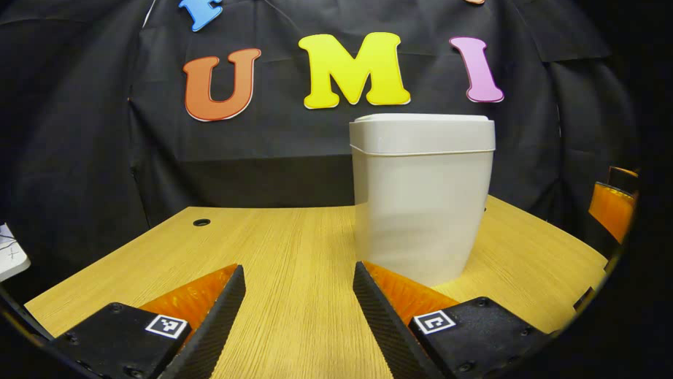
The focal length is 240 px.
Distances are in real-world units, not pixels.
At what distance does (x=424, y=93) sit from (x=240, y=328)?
0.804m

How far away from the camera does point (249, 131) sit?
65.7cm

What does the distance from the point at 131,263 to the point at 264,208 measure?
461 mm

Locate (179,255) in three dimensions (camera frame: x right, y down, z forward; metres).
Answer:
(-0.316, 0.164, 0.387)

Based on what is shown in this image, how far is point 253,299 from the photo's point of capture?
29.2 cm

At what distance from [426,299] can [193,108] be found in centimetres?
81.9

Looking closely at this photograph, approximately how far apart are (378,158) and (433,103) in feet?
1.876

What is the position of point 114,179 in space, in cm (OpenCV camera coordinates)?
(-76.0, -2.2, 53.4)

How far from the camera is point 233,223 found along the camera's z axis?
57.9cm

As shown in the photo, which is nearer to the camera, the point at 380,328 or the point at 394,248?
the point at 380,328

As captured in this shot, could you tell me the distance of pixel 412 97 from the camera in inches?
26.02

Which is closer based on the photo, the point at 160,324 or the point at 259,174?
the point at 160,324

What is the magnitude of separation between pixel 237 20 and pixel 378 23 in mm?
503

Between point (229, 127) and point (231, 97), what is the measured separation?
113 mm

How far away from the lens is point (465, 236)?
0.941 ft

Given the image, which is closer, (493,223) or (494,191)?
(493,223)

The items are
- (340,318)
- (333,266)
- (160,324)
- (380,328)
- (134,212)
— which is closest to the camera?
(160,324)

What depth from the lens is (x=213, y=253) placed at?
412 mm

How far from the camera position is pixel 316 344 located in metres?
0.216

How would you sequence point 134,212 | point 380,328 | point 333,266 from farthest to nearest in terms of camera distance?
point 134,212, point 333,266, point 380,328

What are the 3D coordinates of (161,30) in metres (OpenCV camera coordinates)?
(-0.665, -0.719, 0.511)

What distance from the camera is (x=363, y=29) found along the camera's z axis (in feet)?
1.967

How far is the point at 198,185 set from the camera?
2.259 feet
